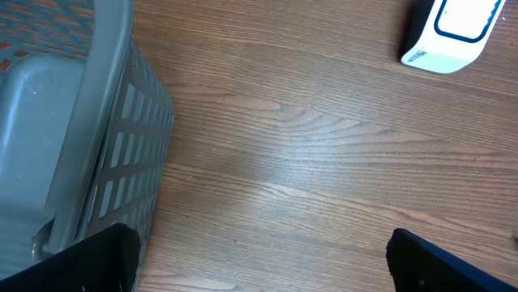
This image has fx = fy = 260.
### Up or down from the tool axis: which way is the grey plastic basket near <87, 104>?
Up.

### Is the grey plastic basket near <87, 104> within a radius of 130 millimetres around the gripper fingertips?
Yes.

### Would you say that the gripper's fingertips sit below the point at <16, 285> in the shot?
No.

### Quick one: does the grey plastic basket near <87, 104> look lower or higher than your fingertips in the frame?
Higher.

